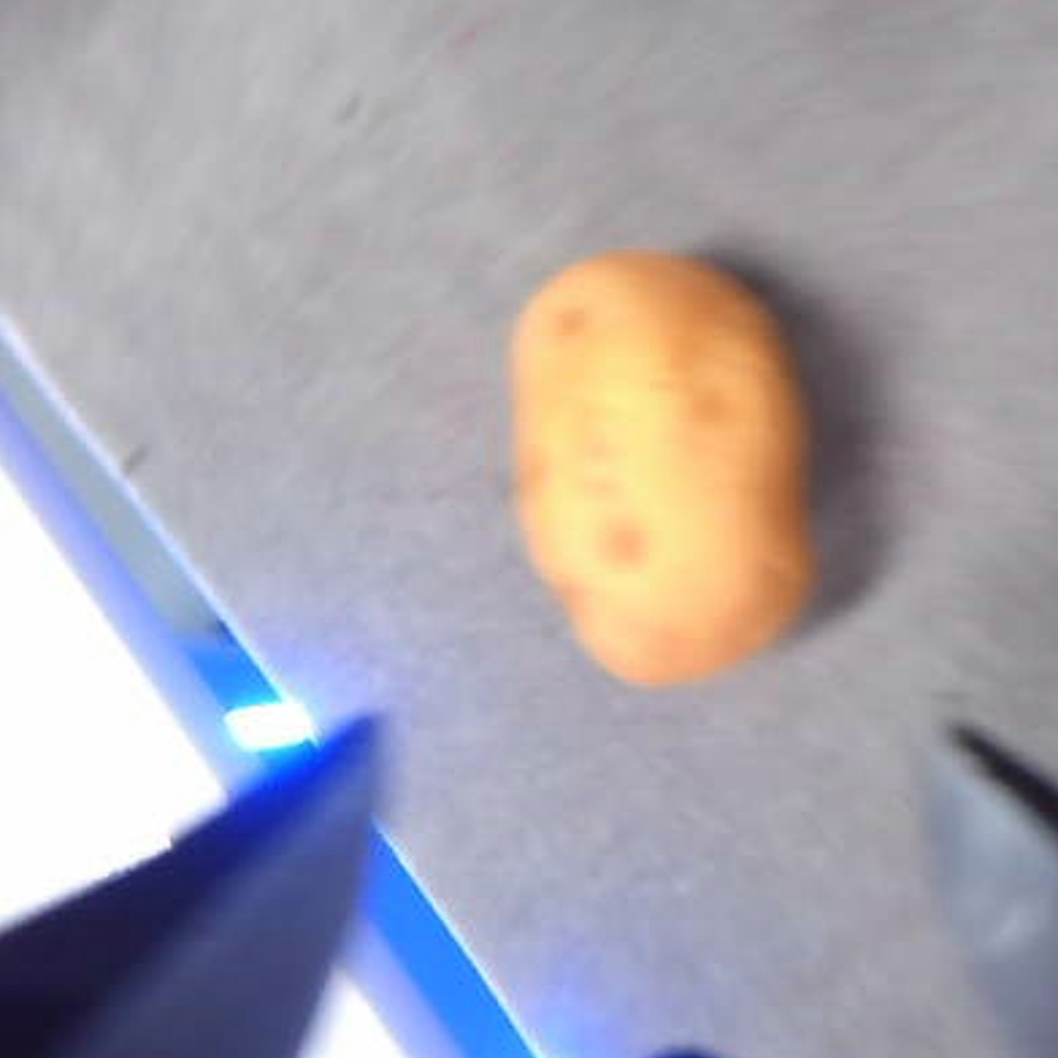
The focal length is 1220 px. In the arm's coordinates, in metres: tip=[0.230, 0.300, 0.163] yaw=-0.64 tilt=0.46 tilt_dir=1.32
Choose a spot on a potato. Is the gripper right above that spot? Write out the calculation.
Potato: pixel (653, 372)
Going straight down, the gripper lands at: (786, 650)
Gap right in the image ≈ -0.024 m
Gap up in the image ≈ 0.058 m
Image right, in the arm's axes = (cos(yaw), sin(yaw)) = (cos(-0.64), sin(-0.64)) = (0.802, -0.597)
Image up, in the arm's axes = (-sin(yaw), cos(yaw)) = (0.597, 0.802)
Move = gap right × image right + gap up × image up = -0.024 × (0.802, -0.597) + 0.058 × (0.597, 0.802) = (0.015, 0.061) m
Goal = tip + move = (0.230, 0.300) + (0.015, 0.061) = (0.245, 0.361) m
Length of the move = √(0.015² + 0.061²) = 0.063 m
Lined up (within 0.02 m)? 0.063 ≥ 0.02, so no
